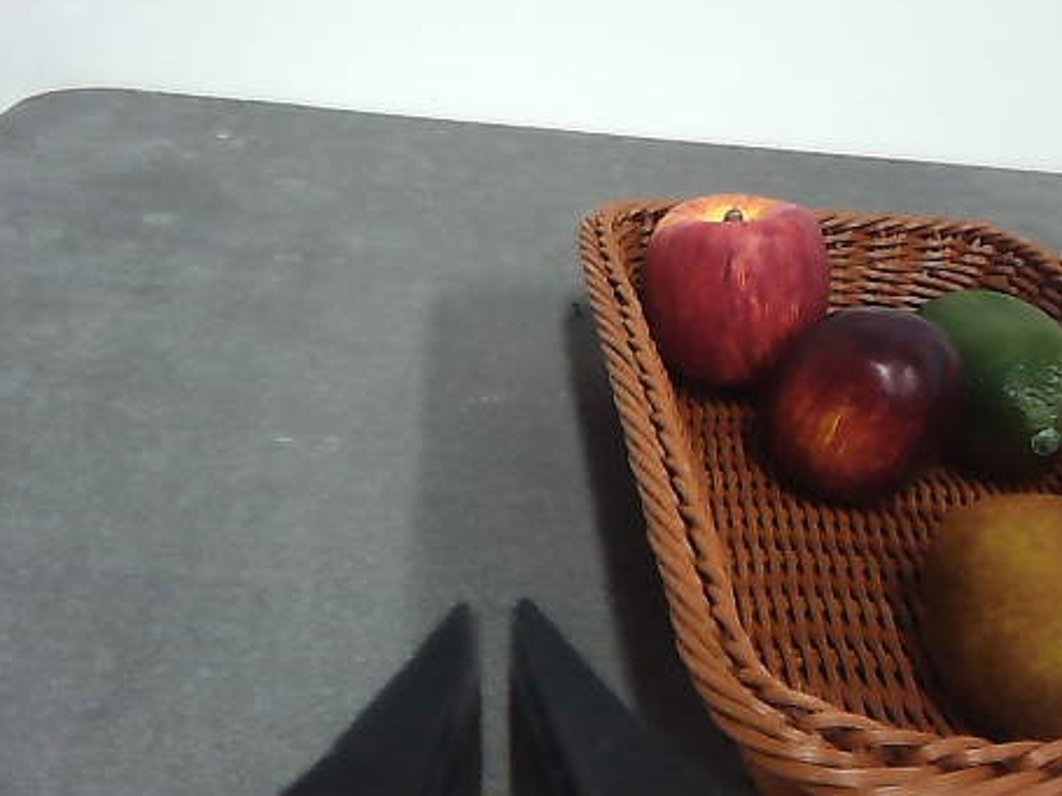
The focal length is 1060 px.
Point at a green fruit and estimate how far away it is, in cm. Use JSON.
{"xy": [1025, 376], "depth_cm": 35.1}
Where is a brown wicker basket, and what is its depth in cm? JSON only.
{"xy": [787, 587], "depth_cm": 31.7}
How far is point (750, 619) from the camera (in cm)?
30.2
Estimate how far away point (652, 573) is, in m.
0.33
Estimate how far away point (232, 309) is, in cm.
45.9
